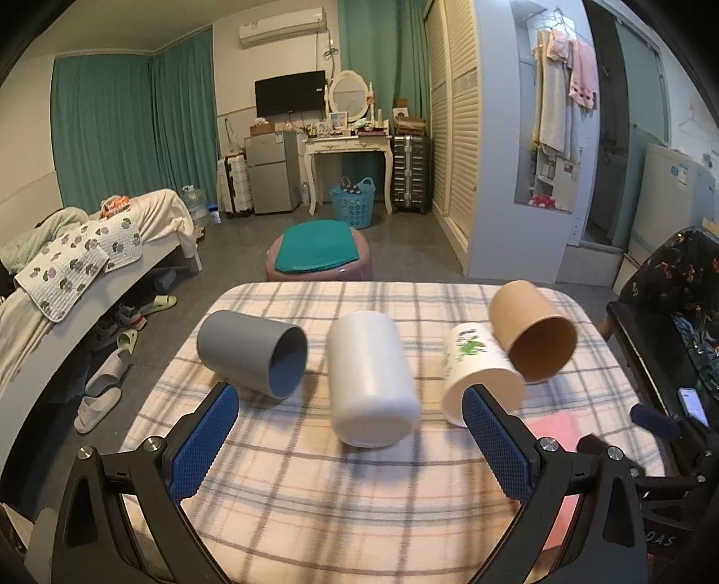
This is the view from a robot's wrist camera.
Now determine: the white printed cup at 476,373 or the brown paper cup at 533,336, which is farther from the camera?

the brown paper cup

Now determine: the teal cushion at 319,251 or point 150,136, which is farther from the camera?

point 150,136

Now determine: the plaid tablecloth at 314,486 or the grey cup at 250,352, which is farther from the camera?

the grey cup

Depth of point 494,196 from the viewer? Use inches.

43.8 inches

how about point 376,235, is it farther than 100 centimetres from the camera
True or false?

true

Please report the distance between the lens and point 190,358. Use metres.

0.300 metres

